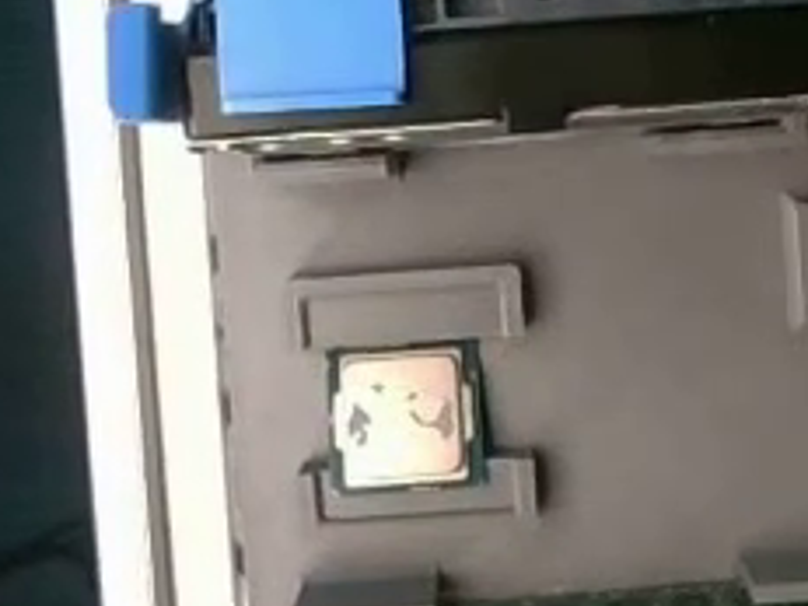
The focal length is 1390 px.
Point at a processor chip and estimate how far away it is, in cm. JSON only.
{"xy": [404, 408], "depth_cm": 34.0}
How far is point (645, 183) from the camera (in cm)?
34.5
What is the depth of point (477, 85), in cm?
19.6
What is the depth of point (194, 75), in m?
0.198
